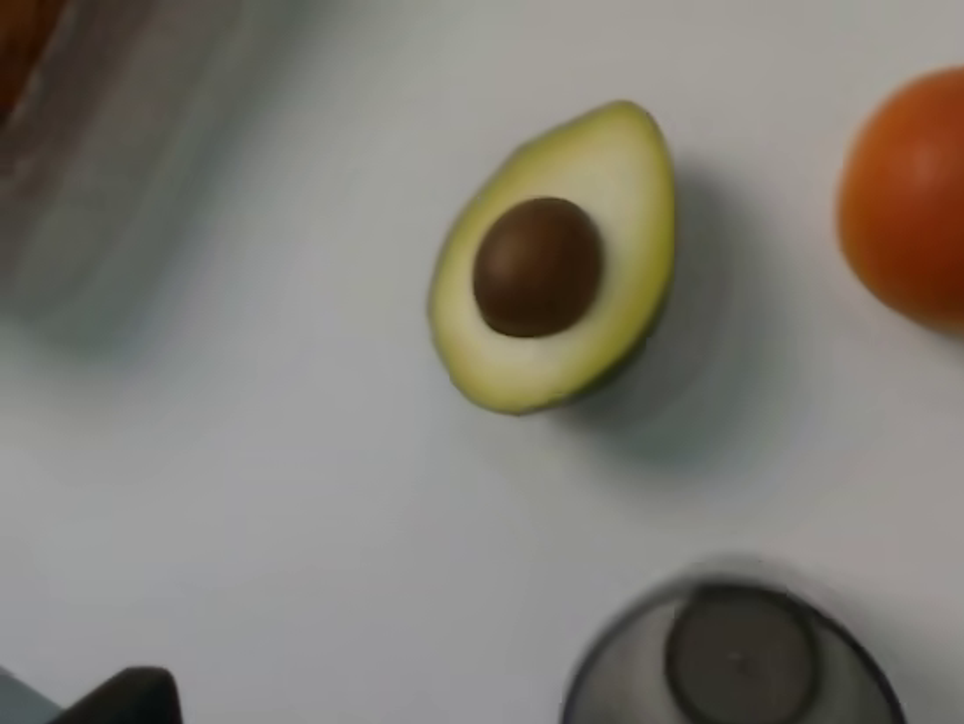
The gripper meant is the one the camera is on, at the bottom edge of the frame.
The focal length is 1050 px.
Q1. Which way and how far, on each of its three axes, should the hand travel to reach the avocado, in centimetres? No need to be exact. Spell it out.
A1. one centimetre to the left, then one centimetre up, then seventeen centimetres forward

